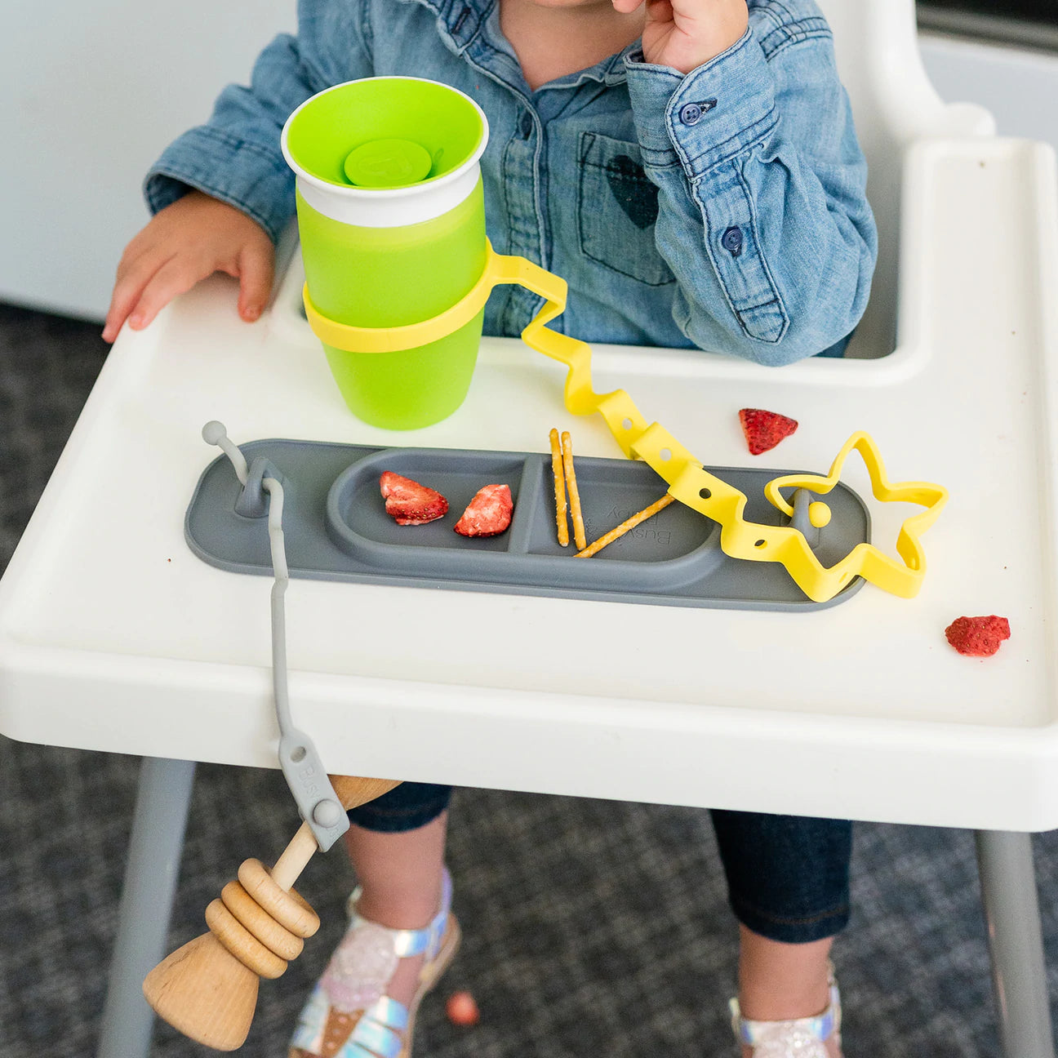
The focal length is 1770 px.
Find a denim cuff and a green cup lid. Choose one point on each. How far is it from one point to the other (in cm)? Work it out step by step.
Denim cuff: at (703, 107), depth: about 78.1 cm
Green cup lid: at (387, 163), depth: about 75.9 cm
Gap in the image plane: about 14.1 cm
Depth gap = 78.1 - 75.9 = 2.2 cm
Total distance = sqrt(gap in the image plane^2 + depth gap^2) = sqrt(14.1^2 + 2.2^2) = 14.3 cm
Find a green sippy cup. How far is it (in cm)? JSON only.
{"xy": [393, 236], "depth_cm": 73.6}
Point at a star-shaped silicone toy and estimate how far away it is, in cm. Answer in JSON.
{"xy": [885, 494], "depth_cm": 76.4}
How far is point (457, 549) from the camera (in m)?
0.76
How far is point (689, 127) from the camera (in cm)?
78.3
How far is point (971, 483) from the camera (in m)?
0.78
